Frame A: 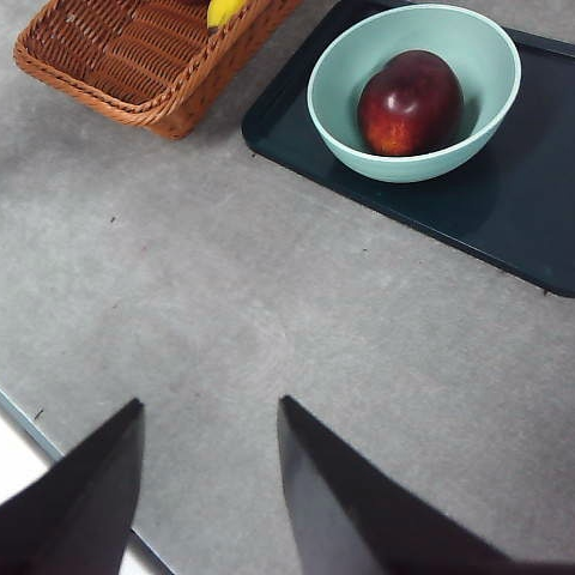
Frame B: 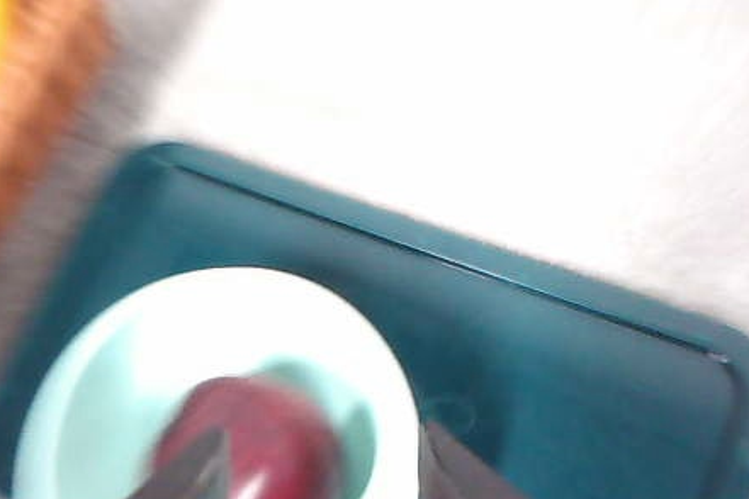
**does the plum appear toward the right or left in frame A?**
Right

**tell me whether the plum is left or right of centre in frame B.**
Left

